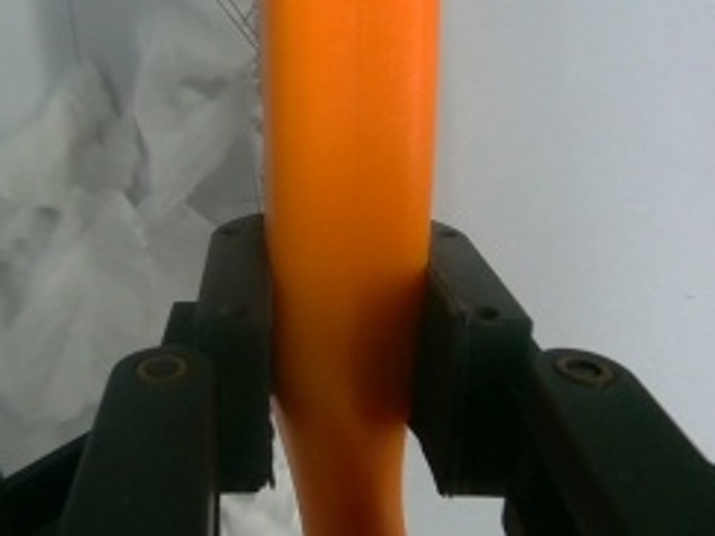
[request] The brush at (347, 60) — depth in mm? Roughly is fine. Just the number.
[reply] 78
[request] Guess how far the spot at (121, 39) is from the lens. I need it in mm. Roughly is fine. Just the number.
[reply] 153
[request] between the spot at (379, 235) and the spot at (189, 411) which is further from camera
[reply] spot at (379, 235)
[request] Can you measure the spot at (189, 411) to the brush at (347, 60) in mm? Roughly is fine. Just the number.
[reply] 46
